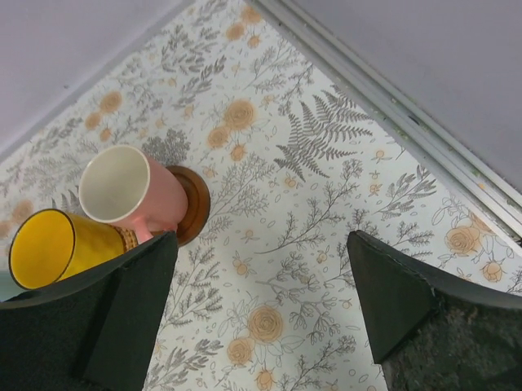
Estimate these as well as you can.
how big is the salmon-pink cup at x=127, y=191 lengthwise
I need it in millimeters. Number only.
116
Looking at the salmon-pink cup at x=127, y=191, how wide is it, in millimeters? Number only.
72
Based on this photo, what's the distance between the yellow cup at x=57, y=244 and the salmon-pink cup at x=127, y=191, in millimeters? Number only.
129
